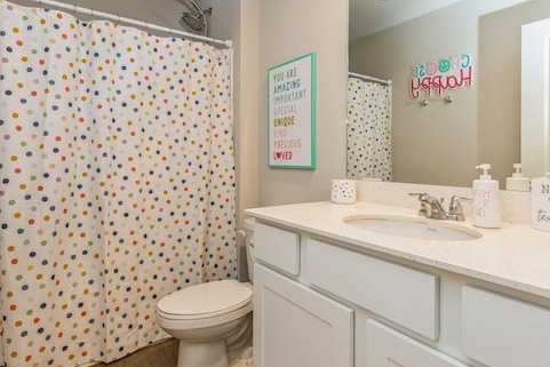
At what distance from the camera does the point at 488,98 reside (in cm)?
109

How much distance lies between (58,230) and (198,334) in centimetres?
90

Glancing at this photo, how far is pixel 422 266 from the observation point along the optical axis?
0.77 metres

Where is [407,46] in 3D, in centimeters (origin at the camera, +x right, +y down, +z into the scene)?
(56, -58, 133)

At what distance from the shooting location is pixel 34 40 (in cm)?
159

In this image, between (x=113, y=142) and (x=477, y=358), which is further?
(x=113, y=142)

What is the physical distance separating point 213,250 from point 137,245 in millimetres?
478

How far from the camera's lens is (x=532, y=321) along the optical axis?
585 mm

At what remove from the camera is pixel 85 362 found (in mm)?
1848

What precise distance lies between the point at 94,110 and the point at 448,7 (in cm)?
177

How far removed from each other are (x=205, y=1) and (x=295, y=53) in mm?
1187

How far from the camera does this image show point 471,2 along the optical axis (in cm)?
112

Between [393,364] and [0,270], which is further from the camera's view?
[0,270]

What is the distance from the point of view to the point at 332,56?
5.34ft

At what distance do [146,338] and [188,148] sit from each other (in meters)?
1.15

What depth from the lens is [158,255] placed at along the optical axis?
1999mm

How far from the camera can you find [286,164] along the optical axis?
1.95m

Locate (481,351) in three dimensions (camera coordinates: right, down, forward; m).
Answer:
(0.41, 0.33, 0.66)

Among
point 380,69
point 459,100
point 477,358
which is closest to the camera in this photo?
point 477,358

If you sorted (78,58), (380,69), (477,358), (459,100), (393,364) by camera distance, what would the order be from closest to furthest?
(477,358) < (393,364) < (459,100) < (380,69) < (78,58)

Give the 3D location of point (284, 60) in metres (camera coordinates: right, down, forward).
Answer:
(0.06, -0.76, 1.94)

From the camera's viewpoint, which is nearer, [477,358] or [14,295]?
[477,358]

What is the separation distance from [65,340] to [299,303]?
4.61ft
